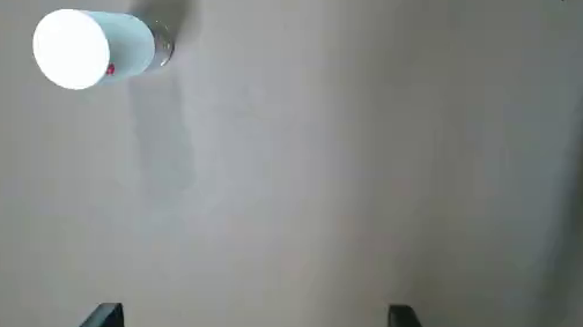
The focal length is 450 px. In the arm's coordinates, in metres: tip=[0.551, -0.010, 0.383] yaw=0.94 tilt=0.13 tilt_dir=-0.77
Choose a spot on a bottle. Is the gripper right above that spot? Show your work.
Bottle: pixel (102, 46)
Going straight down, the gripper lands at: (287, 125)
Offset right in the picture ≈ -0.135 m
Offset up in the picture ≈ 0.091 m
Picture right, in the arm's axes = (cos(yaw), sin(yaw)) = (cos(0.94), sin(0.94)) = (0.590, 0.808)
Picture up, in the arm's axes = (-sin(yaw), cos(yaw)) = (-0.808, 0.590)
Move = offset right × picture right + offset up × picture up = -0.135 × (0.590, 0.808) + 0.091 × (-0.808, 0.590) = (-0.153, -0.055) m
Goal = tip + move = (0.551, -0.010) + (-0.153, -0.055) = (0.398, -0.065) m
Length of the move = √((-0.153)² + (-0.055)²) = 0.163 m
Lined up (within 0.02 m)? 0.163 ≥ 0.02, so no
